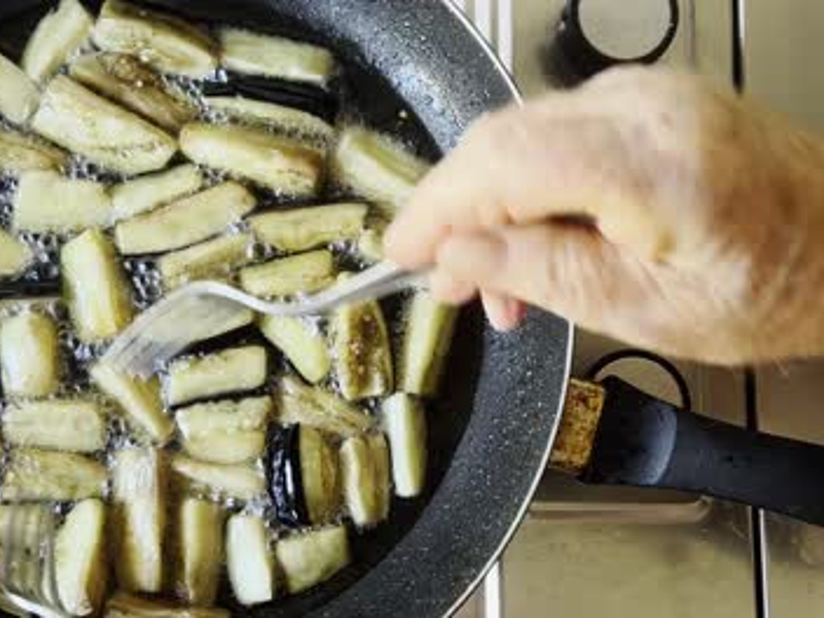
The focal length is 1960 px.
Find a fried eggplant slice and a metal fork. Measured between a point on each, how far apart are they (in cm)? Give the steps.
Fried eggplant slice: at (256, 158), depth ~ 68.9 cm
Metal fork: at (232, 307), depth ~ 68.1 cm
Difference across the image ~ 5.3 cm
Depth difference = 68.9 - 68.1 = 0.8 cm
Total distance = sqrt(difference across the image**2 + depth difference**2) = sqrt(5.3**2 + 0.8**2) = 5.4 cm
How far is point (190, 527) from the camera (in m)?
0.68
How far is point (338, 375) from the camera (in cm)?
68.9
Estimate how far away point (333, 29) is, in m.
0.73
